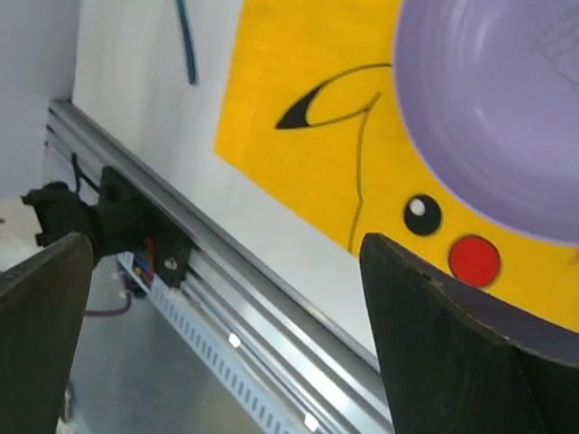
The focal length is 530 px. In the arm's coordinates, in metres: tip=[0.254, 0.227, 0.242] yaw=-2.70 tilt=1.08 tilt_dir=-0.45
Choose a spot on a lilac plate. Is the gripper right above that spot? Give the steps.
Lilac plate: at (533, 41)
Where the gripper would land: (529, 177)
Error right in the image ≈ -0.003 m
Error up in the image ≈ 0.076 m
Image right, in the arm's axes = (cos(yaw), sin(yaw)) = (cos(-2.70), sin(-2.70)) = (-0.904, -0.427)
Image up, in the arm's axes = (-sin(yaw), cos(yaw)) = (0.427, -0.904)
Move = error right · image right + error up · image up = -0.003 · (-0.904, -0.427) + 0.076 · (0.427, -0.904) = (0.035, -0.067) m
Goal = tip + move = (0.254, 0.227) + (0.035, -0.067) = (0.289, 0.160) m
Distance to move = √(0.035² + (-0.067)²) = 0.076 m
Lined up (within 0.02 m)? 0.076 ≥ 0.02, so no
